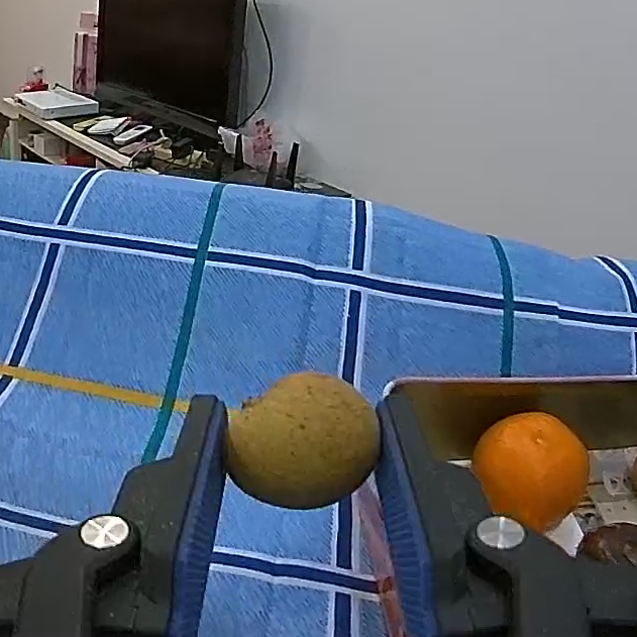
Prompt: Before the grasp: does the yellow-brown round fruit at <301, 444> fit within a 70 mm grip aperture? Return a boolean.
Response: True

Prompt: How far back from the lens is the blue checked cloth (millimeters)? Leave out the unit.
Response: 296

Prompt: What distance is the yellow-brown round fruit at <301, 444> from the camera at (millimeters)? Leave out the unit.
Response: 103

